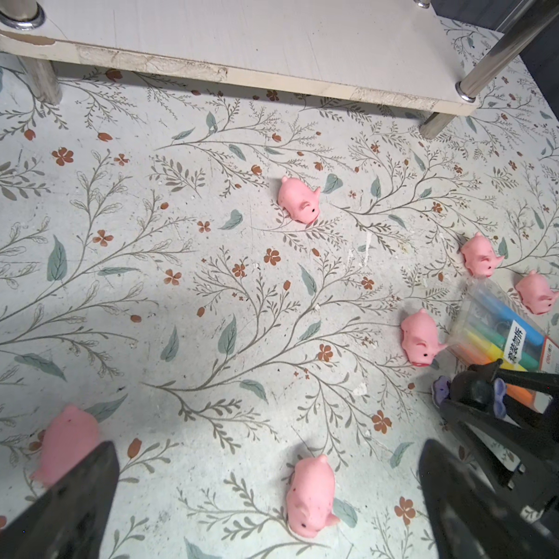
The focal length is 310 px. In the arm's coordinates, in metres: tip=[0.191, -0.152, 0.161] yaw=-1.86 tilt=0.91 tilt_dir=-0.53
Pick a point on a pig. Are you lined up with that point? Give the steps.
Pig: pixel (310, 515)
Going straight down, the gripper lands at: (203, 442)
Gap right in the image ≈ 0.071 m
Gap up in the image ≈ -0.042 m
Image right, in the arm's axes = (cos(yaw), sin(yaw)) = (cos(-1.86), sin(-1.86)) = (-0.285, -0.958)
Image up, in the arm's axes = (-sin(yaw), cos(yaw)) = (0.958, -0.285)
Move = gap right · image right + gap up · image up = 0.071 · (-0.285, -0.958) + (-0.042) · (0.958, -0.285) = (-0.060, -0.056) m
Target = tip + move = (0.191, -0.152) + (-0.060, -0.056) = (0.131, -0.208) m
Distance to move = √((-0.060)² + (-0.056)²) = 0.082 m
Lined up (within 0.02 m)? 0.082 ≥ 0.02, so no
